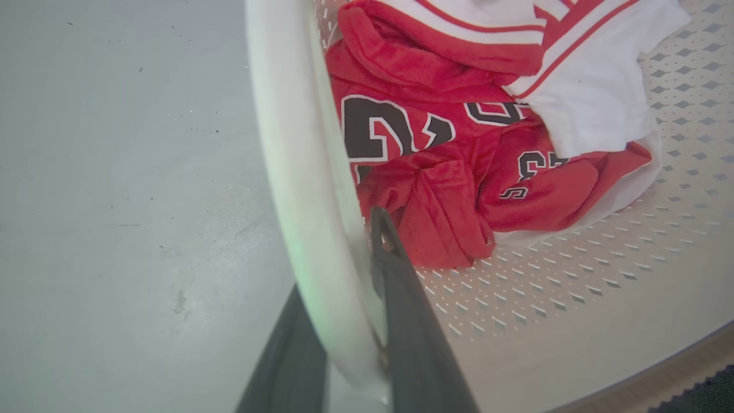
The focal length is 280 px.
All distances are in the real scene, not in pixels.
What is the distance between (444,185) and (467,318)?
9.6 cm

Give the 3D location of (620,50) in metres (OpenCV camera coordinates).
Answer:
(0.190, -0.110, 0.202)

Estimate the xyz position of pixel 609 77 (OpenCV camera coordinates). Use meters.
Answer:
(0.182, -0.090, 0.205)

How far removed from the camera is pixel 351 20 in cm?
17.8

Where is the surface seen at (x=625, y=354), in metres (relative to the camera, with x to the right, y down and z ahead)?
(0.127, 0.078, 0.132)

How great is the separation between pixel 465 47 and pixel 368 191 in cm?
12.0

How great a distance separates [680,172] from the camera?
21.6 cm

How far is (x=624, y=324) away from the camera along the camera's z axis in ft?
0.483

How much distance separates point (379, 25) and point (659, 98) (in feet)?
0.776

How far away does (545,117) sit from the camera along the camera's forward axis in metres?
0.202

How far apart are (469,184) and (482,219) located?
0.031 meters

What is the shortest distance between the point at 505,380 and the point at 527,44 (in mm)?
201

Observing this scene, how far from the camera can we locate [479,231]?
0.216 m

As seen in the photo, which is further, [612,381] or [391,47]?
[391,47]

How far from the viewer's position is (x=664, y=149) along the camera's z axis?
0.222m

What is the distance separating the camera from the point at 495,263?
21.5 centimetres

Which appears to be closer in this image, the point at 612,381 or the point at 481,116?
the point at 612,381

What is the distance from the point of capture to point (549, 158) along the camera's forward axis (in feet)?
0.682

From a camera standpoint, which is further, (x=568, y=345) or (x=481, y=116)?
(x=481, y=116)

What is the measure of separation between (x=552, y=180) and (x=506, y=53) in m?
0.100

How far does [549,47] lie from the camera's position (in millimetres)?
196
